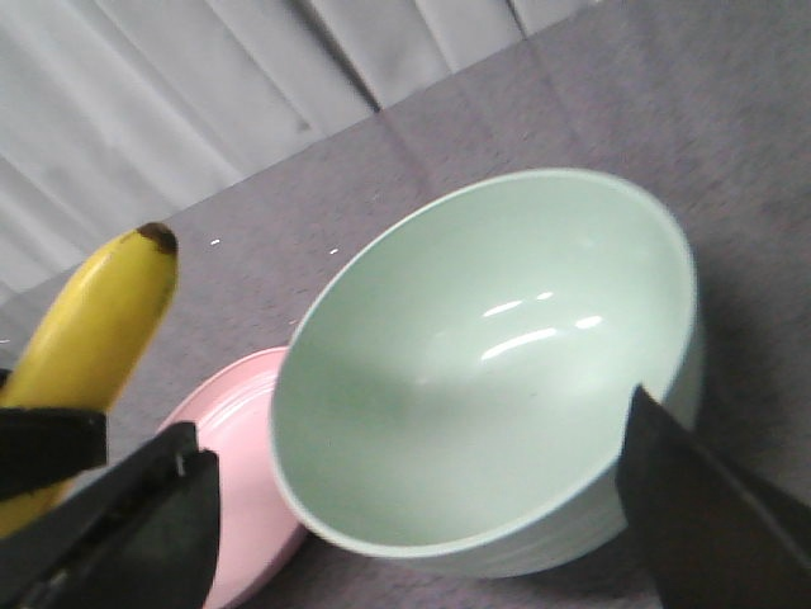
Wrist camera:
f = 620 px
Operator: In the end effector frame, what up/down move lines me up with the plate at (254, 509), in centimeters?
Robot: 20 down
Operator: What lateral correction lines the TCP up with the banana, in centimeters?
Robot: 12 left
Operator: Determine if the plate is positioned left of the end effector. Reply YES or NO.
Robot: YES.
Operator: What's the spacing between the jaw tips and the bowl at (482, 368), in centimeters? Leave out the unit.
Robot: 25
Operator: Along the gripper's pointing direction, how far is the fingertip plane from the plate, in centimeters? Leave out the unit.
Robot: 23
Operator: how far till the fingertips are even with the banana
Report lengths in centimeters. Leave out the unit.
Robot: 11
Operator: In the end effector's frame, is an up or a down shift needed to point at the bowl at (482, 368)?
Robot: down
